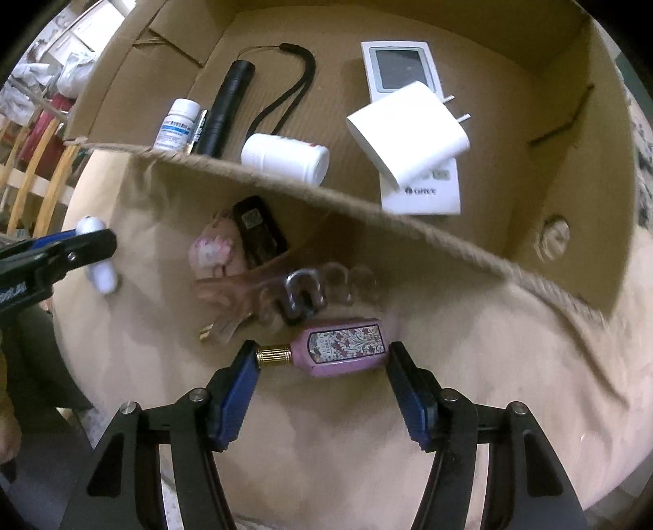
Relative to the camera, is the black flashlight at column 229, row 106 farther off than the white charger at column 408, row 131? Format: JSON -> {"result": true}
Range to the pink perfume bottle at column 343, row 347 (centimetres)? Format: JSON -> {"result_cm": 11.1}
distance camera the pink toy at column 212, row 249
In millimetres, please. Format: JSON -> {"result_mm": 133}
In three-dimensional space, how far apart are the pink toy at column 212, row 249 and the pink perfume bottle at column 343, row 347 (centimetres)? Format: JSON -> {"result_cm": 9.0}
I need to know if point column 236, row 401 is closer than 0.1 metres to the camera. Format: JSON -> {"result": true}
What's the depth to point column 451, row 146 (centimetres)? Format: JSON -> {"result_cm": 8.7}
